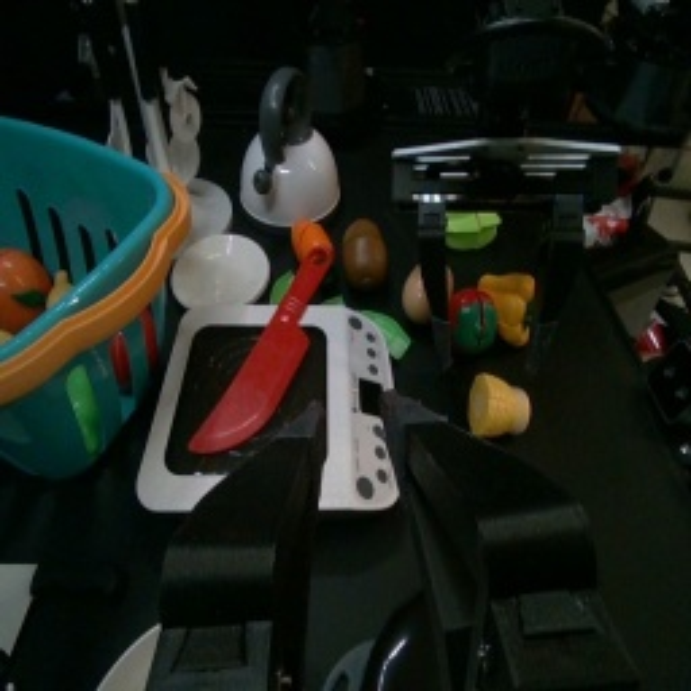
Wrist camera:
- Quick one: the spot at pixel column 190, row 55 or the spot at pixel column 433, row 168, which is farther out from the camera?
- the spot at pixel column 190, row 55
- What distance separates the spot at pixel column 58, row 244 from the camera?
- 37.7 centimetres
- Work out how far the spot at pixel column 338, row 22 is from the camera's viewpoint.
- 58.0 centimetres
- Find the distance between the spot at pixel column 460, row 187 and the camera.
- 26.9 centimetres
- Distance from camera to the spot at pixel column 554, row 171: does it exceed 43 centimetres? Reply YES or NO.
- NO
